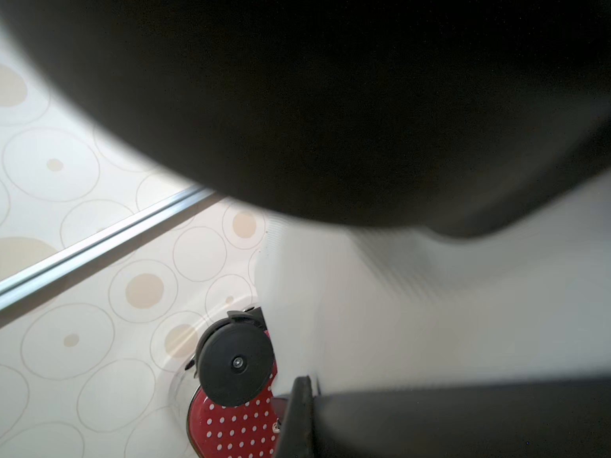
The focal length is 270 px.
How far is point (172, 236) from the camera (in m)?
0.506
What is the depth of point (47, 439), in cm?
38.3
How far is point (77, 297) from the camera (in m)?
0.414
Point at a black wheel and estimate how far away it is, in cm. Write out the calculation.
Pixel: (234, 360)
Edge pixels: (228, 323), (243, 403)
Size in pixels = sqrt((243 - 228)^2 + (403 - 323)^2) = 81 px
Physical size: about 6.2 cm
Depth = focal length * physical size / size in pixels = 270 * 6.2 / 81 = 20.7 cm
